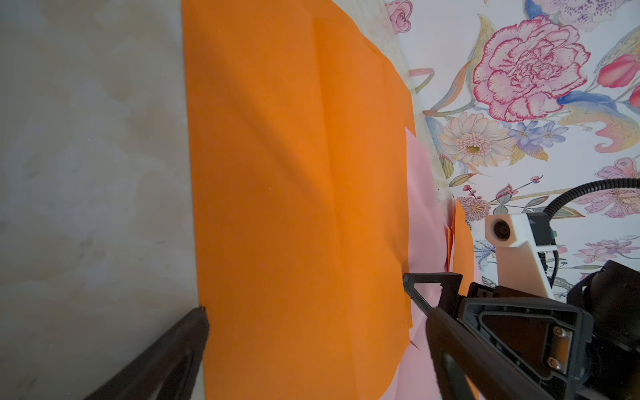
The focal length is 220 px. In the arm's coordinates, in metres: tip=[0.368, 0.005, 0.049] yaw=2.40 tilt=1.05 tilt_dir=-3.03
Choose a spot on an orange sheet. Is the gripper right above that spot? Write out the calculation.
Orange sheet: pixel (301, 111)
Going straight down, the gripper lands at: (262, 308)
Offset right in the picture ≈ 0.021 m
Offset up in the picture ≈ 0.119 m
Picture right, in the arm's axes = (cos(yaw), sin(yaw)) = (cos(2.40), sin(2.40)) = (-0.737, 0.675)
Picture up, in the arm's axes = (-sin(yaw), cos(yaw)) = (-0.675, -0.737)
Move = offset right × picture right + offset up × picture up = 0.021 × (-0.737, 0.675) + 0.119 × (-0.675, -0.737) = (-0.096, -0.074) m
Target = tip + move = (0.368, 0.005) + (-0.096, -0.074) = (0.272, -0.069) m
Distance to move = √((-0.096)² + (-0.074)²) = 0.121 m
Lined up (within 0.02 m)? 0.121 ≥ 0.02, so no
